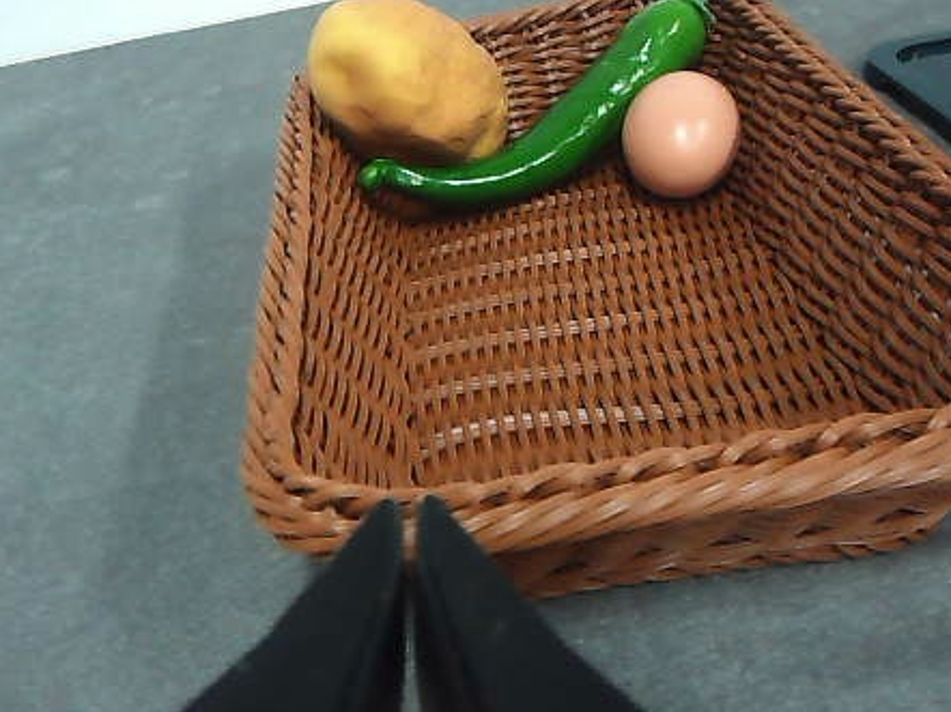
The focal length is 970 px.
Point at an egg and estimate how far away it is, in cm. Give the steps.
Pixel: (678, 132)
Opposite edges: (622, 135), (739, 135)
Apparent span = 739 − 622 = 117 px
Actual span ≈ 4.1 cm
Depth = focal length × actual span ÷ apparent span = 970 × 4.1 ÷ 117 = 34.0 cm
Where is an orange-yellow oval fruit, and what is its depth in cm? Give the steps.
Pixel: (405, 76)
Opposite edges: (308, 79), (504, 79)
Apparent span = 504 − 308 = 196 px
Actual span ≈ 7.8 cm
Depth = focal length × actual span ÷ apparent span = 970 × 7.8 ÷ 196 = 38.6 cm
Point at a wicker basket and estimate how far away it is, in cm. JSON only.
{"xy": [353, 422], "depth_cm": 27.0}
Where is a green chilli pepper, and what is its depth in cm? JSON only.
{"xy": [566, 121], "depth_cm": 39.0}
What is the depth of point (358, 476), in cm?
25.6
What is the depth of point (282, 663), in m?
0.08
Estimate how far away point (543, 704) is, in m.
0.08
